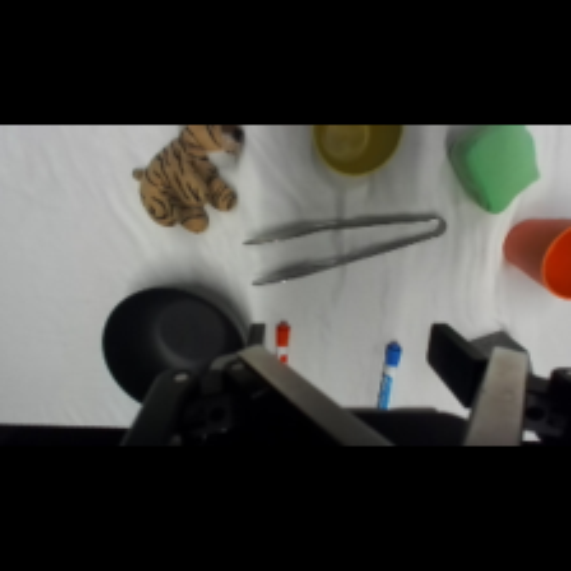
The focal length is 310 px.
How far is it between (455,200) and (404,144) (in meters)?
0.088

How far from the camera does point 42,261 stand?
0.404 meters

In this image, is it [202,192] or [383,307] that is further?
[383,307]

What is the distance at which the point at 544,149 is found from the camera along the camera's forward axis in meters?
0.336

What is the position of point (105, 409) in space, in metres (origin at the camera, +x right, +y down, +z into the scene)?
(-0.282, 0.187, 0.481)

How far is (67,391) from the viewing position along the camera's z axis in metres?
0.473

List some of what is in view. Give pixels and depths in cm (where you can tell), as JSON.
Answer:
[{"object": "slim blue pen", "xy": [391, 370], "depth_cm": 41.9}, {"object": "black bowl", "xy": [166, 335], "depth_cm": 42.7}, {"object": "slim red pen", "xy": [281, 340], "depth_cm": 41.2}, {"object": "toy tiger", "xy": [187, 177], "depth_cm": 29.6}, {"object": "yellow cup", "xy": [355, 144], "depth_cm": 33.9}, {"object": "orange cup", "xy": [546, 256]}]

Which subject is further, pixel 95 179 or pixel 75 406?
pixel 75 406

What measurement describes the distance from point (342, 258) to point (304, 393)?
0.313m

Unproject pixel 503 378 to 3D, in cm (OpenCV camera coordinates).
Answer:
(6.6, 2.7, 9.4)

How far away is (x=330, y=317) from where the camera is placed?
1.351 feet

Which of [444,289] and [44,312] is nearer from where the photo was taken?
[444,289]

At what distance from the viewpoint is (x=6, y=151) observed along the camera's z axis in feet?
1.184

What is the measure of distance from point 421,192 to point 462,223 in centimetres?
6.3

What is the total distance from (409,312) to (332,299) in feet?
0.334

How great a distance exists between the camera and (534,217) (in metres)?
0.359

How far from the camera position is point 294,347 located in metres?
0.430

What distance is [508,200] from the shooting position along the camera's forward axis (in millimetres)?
315
